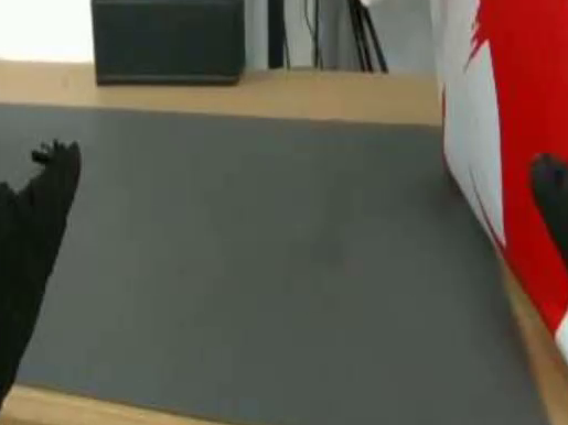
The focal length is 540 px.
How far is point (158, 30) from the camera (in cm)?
73.4
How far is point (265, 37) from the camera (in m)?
1.559
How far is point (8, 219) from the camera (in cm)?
9.8
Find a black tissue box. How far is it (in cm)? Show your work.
Pixel: (156, 39)
Edges: (94, 37), (244, 37)
Apparent size = 244 - 94 = 150 px
Physical size ≈ 21.0 cm
Depth = focal length * physical size / apparent size = 540 * 21.0 / 150 = 75.6 cm
